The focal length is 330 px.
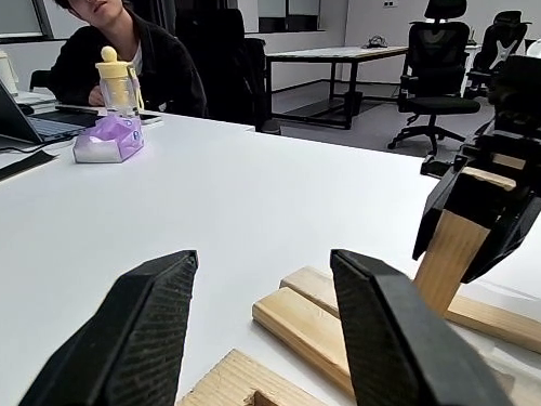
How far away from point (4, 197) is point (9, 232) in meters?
0.127

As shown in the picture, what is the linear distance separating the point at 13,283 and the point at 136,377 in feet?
1.126

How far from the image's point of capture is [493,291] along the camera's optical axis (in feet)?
0.995

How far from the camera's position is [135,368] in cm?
5.8

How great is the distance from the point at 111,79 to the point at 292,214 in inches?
24.12

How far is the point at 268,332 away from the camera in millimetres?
256

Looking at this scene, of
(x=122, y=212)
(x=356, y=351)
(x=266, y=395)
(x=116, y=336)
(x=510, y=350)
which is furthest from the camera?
(x=122, y=212)

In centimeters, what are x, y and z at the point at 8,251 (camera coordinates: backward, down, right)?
(-35.8, 5.5, -30.0)

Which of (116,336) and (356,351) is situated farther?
(356,351)

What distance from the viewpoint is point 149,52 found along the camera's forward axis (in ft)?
3.719

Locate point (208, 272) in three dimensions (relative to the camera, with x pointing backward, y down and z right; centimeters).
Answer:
(-32.6, 7.1, -6.4)

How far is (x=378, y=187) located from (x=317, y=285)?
0.900 ft

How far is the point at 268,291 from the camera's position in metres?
0.300

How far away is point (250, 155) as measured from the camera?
65.5 centimetres

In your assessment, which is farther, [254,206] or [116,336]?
[254,206]

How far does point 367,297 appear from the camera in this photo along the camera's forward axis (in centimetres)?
7.3

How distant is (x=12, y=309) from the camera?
0.908 feet
